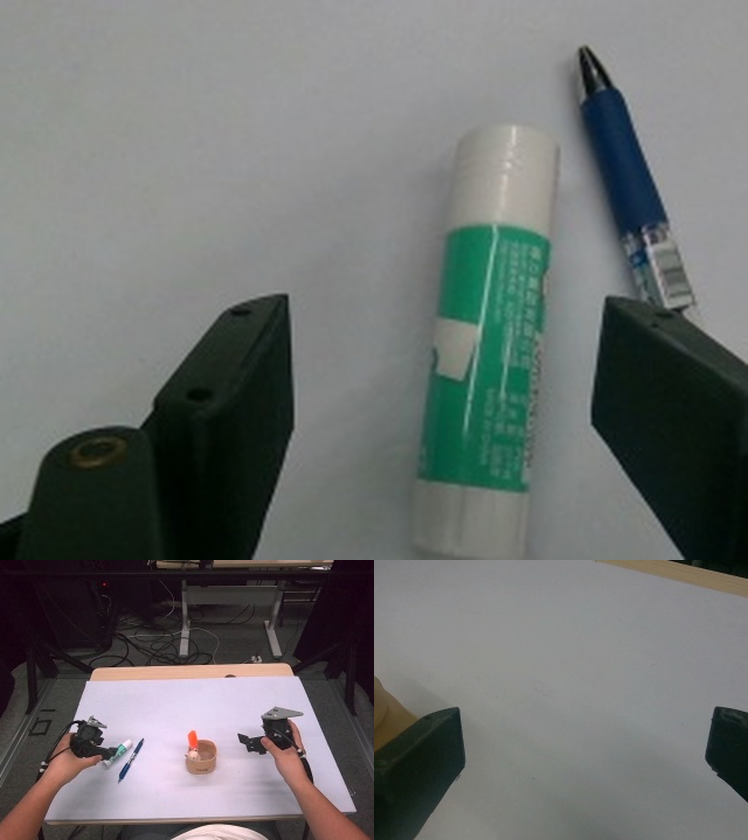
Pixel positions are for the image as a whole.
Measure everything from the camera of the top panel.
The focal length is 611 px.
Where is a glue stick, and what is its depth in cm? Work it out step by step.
Position in the image: (488, 363)
Edge pixels: (466, 559), (503, 127)
Apparent size = sqrt((503 - 466)^2 + (559 - 127)^2) = 434 px
Physical size ≈ 9.7 cm
Depth = focal length * physical size / apparent size = 611 * 9.7 / 434 = 13.7 cm
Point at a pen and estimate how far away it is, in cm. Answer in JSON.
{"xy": [640, 222], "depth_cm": 15.2}
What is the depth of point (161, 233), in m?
0.165
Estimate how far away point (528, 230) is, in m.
0.139
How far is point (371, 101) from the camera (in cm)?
17.1
